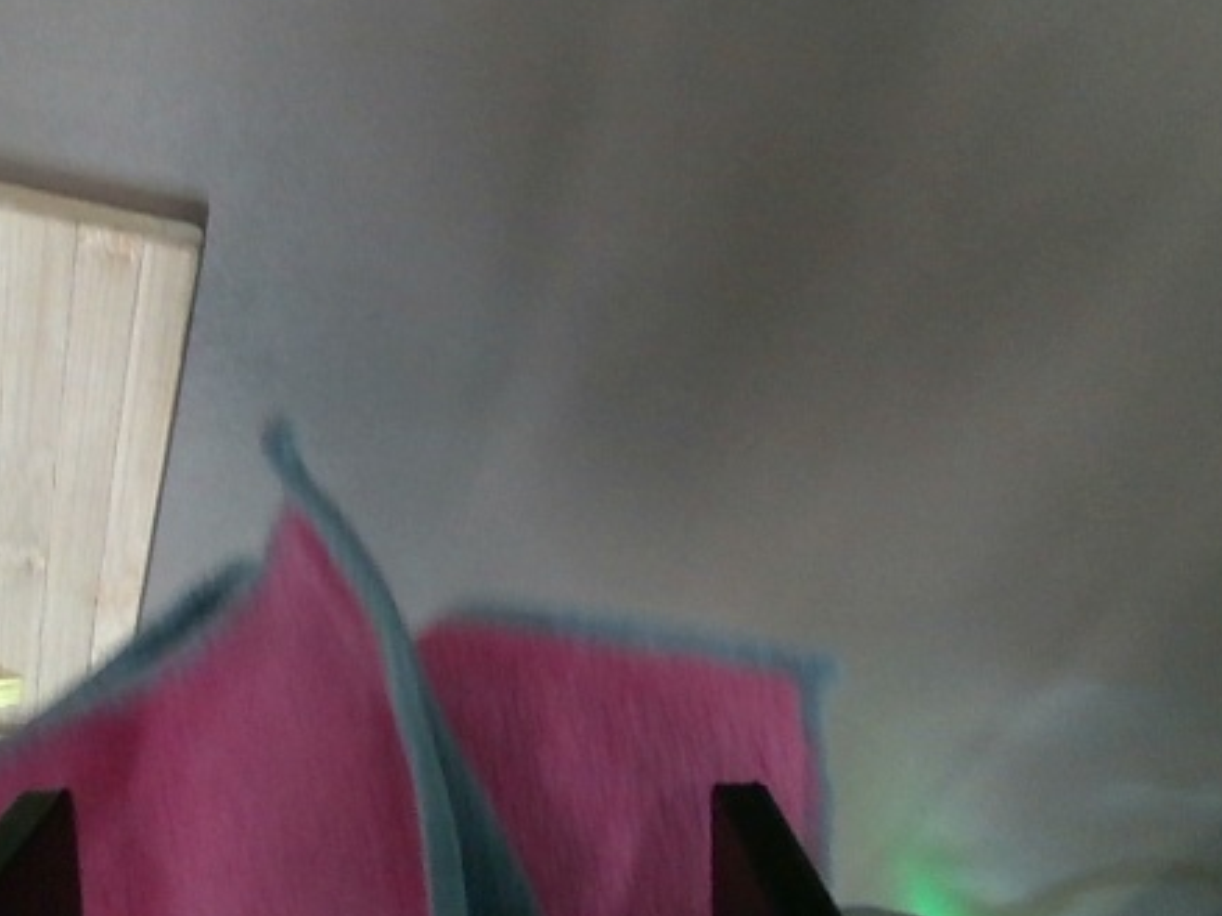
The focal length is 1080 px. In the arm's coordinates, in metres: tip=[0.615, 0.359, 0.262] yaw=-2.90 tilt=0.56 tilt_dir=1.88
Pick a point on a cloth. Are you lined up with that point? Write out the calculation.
Cloth: at (371, 847)
Where the gripper would land: (396, 639)
Error right in the picture ≈ -0.005 m
Error up in the picture ≈ -0.012 m
Picture right, in the arm's axes = (cos(yaw), sin(yaw)) = (cos(-2.90), sin(-2.90)) = (-0.971, -0.239)
Picture up, in the arm's axes = (-sin(yaw), cos(yaw)) = (0.239, -0.971)
Move = error right × picture right + error up × picture up = -0.005 × (-0.971, -0.239) + (-0.012) × (0.239, -0.971) = (0.002, 0.013) m
Goal = tip + move = (0.615, 0.359) + (0.002, 0.013) = (0.617, 0.372) m
Distance to move = √(0.002² + 0.013²) = 0.013 m
Lined up (within 0.02 m)? 0.013 < 0.02, so yes
